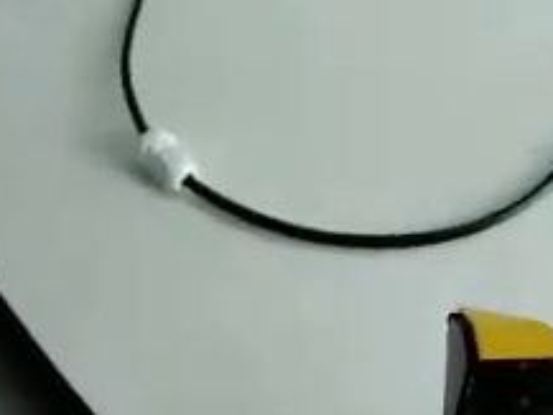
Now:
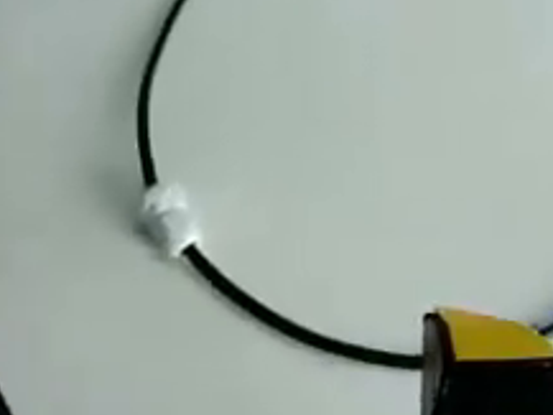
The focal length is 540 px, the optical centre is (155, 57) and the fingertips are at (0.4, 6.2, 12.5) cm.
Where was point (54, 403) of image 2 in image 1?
[90, 346]
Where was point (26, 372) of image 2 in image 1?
[57, 317]
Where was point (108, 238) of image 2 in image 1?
[111, 183]
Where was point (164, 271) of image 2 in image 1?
[168, 203]
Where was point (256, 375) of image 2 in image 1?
[267, 280]
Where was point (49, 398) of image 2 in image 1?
[85, 342]
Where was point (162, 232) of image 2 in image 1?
[161, 170]
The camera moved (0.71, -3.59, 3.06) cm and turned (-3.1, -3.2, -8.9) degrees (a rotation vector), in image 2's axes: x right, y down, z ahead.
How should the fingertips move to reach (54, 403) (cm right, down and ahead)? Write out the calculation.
Match in image 1: (90, 346)
Lens distortion: too large to triangulate
Depth by eye ≈ 18.7 cm
Right of the camera ≈ -4.2 cm
Down from the camera ≈ 14.3 cm
Offset = (right, down, depth) - fingertips = (-4.2, 14.3, 18.7) - (0.4, 6.2, 12.5) = (-4.6, 8.1, 6.2) cm
Would closing now pinch that exact spot? no
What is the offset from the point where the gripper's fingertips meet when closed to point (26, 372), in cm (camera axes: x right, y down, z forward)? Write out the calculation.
Match in image 1: (57, 317)
Lens distortion: too large to triangulate
Depth by eye ≈ 19.8 cm
Right of the camera ≈ -5.5 cm
Down from the camera ≈ 13.5 cm
Offset = (right, down, depth) - fingertips = (-5.5, 13.5, 19.8) - (0.4, 6.2, 12.5) = (-5.9, 7.3, 7.3) cm
Would closing now pinch that exact spot? no
